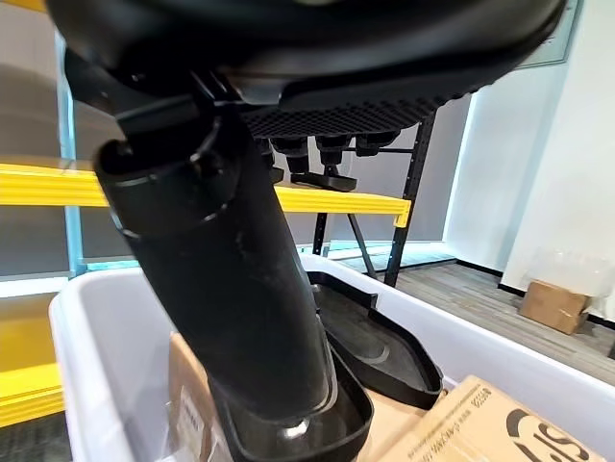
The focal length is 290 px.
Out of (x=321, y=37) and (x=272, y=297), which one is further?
(x=272, y=297)

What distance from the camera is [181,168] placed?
0.051 m

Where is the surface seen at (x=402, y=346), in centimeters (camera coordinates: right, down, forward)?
(12.7, 14.3, 37.9)

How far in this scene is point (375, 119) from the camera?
0.068 metres

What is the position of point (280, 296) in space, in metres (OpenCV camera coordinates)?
(-0.006, 0.014, 0.068)

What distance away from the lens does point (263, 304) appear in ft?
0.216

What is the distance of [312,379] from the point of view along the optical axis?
0.082 meters

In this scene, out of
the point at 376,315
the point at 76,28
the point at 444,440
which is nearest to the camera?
the point at 76,28

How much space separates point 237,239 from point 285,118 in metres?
0.030

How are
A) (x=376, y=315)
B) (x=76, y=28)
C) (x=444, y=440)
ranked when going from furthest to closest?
(x=376, y=315) → (x=444, y=440) → (x=76, y=28)

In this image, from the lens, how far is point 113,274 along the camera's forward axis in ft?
1.211

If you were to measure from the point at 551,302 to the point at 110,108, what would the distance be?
6.260 feet

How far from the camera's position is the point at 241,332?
0.066m

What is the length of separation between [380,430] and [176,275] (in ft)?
0.957

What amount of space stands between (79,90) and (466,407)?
0.352 meters

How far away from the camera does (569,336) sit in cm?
134.9

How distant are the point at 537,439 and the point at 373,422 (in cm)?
13.8

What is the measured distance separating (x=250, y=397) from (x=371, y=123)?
76 millimetres

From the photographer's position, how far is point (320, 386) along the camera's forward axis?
0.085 m

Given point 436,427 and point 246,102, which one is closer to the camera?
point 246,102

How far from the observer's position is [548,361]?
0.308 m

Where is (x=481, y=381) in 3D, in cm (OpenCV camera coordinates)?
(19.7, 16.2, 32.2)

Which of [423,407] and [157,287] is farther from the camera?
[423,407]
